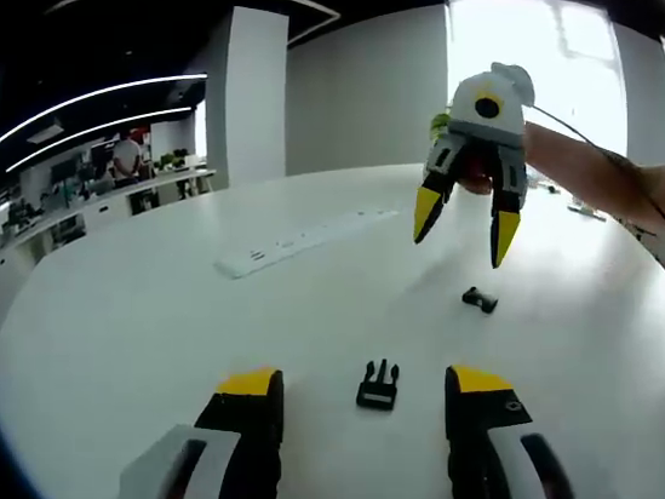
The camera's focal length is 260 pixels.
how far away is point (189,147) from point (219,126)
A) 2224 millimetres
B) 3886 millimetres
B
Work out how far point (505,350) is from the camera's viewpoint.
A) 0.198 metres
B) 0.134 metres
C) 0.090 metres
B
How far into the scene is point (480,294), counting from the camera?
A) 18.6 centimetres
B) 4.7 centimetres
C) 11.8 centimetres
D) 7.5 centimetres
A
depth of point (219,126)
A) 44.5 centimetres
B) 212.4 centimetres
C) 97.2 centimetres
B
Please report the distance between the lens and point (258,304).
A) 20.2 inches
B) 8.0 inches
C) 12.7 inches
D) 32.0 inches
B
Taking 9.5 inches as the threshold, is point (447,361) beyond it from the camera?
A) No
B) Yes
A
